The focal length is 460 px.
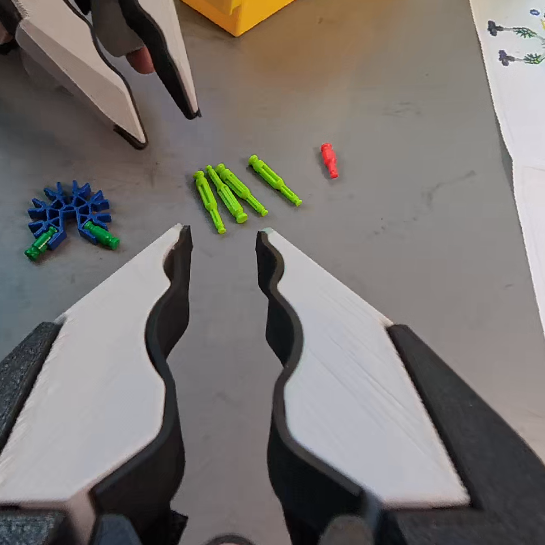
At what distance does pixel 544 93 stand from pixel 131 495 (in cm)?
35.3

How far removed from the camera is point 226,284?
0.700 feet

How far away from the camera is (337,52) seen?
1.004ft

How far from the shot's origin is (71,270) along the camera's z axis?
7.93 inches

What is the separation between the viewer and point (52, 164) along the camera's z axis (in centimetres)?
22.6

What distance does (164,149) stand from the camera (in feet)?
0.801

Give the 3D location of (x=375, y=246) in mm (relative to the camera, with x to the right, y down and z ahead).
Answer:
(49, -13, 239)

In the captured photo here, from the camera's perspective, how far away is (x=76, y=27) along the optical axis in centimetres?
17.9

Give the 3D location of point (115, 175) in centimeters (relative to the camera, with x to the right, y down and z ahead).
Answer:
(-8.4, -5.0, 23.0)

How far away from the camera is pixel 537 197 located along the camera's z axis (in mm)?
275

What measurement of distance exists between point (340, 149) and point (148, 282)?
18.8 cm

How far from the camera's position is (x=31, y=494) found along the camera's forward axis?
0.060 metres

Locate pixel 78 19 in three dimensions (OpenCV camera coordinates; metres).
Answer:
(-0.081, -0.103, 0.180)

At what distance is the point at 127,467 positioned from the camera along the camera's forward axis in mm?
64
